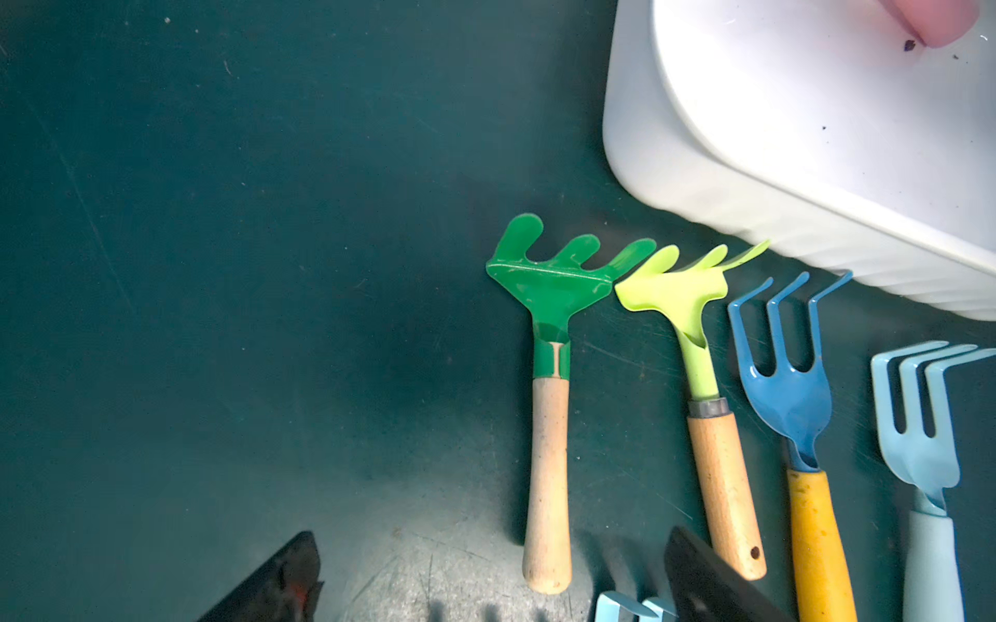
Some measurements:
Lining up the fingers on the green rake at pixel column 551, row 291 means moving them 3 centimeters right and 2 centimeters up.
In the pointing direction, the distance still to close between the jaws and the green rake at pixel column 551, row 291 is 11 centimeters.
